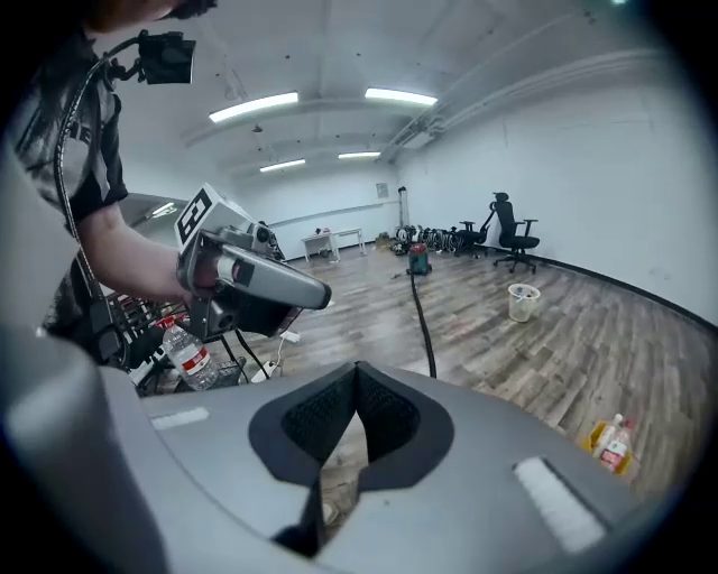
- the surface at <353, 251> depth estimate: 5.56 m
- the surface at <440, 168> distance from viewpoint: 3.75 m
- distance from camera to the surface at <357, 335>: 1.47 m
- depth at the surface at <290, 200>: 5.09 m
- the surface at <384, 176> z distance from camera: 5.66 m
